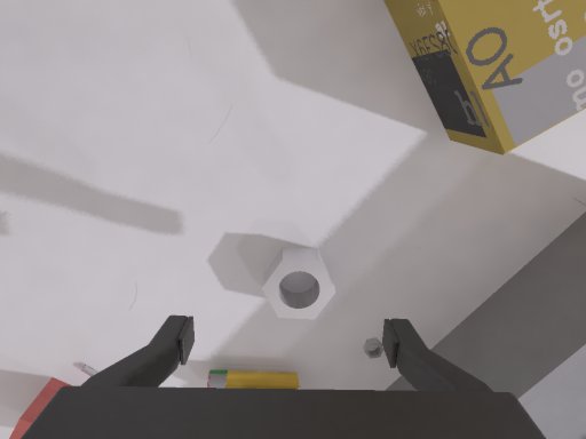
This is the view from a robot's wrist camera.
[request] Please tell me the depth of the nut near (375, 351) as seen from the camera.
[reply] Approx. 9.2 inches
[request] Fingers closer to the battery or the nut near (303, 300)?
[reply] The nut
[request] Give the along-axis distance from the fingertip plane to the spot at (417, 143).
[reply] Approx. 2.3 inches
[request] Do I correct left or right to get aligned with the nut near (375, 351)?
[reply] Right
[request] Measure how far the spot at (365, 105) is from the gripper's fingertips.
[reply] Approx. 4.3 inches
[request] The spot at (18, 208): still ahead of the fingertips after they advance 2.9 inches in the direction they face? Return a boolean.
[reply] False
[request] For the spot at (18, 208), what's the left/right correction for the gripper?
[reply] Left 5.3 inches
